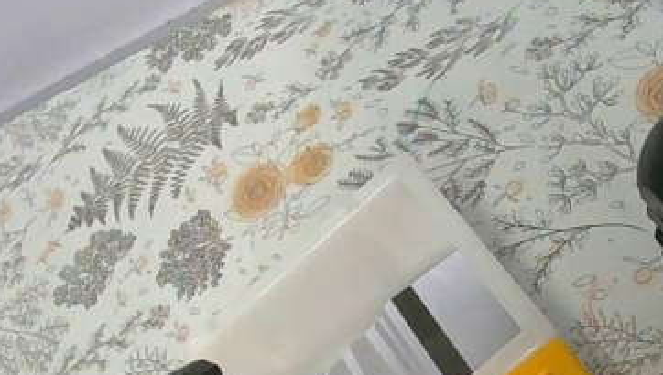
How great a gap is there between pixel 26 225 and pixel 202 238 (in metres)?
0.183

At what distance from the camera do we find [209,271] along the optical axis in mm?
514

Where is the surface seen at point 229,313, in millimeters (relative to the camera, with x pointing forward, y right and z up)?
(382, -47, -60)

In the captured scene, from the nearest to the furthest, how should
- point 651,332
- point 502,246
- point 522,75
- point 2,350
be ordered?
point 651,332 < point 502,246 < point 522,75 < point 2,350

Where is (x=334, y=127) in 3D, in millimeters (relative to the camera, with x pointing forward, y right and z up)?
(516, 4, 37)

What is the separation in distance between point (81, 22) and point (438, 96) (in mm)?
343

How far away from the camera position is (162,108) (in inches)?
24.36

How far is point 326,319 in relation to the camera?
1.313ft

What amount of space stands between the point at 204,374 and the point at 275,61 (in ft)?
1.485

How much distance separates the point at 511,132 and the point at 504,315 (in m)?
0.112

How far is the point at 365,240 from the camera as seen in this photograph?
1.255 feet

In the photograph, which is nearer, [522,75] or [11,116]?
[522,75]

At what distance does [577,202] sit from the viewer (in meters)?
0.396

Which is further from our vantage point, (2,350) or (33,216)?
(33,216)

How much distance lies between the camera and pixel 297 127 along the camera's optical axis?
534mm

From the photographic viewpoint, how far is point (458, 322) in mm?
388

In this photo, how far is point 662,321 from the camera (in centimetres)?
34.3

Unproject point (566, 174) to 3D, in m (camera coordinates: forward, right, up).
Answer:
(0.408, 0.124, 0.007)

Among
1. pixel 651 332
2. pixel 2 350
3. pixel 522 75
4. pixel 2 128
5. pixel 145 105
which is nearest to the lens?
pixel 651 332

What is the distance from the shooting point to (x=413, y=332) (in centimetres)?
39.8

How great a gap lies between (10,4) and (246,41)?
0.653ft

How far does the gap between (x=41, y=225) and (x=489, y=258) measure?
0.413 metres

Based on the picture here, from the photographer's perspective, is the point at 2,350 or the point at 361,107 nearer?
the point at 361,107
